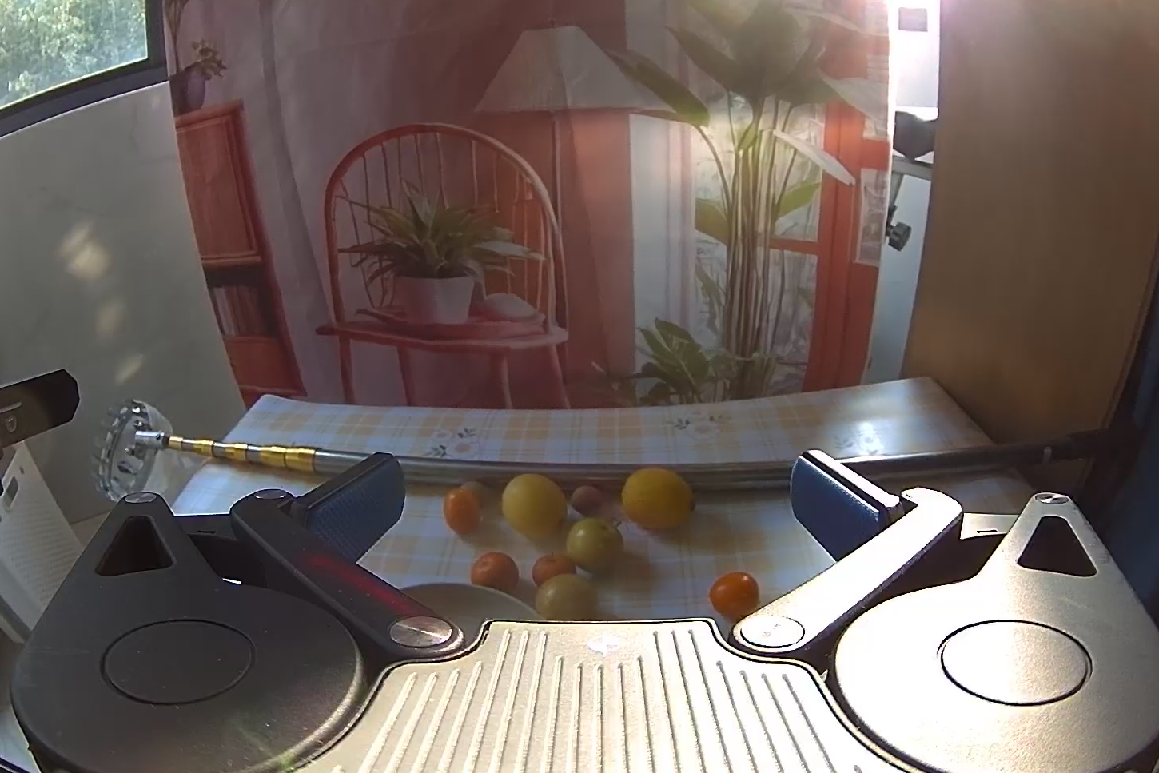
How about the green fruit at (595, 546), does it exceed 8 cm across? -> No
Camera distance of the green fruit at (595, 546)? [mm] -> 471
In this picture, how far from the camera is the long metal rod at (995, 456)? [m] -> 0.530
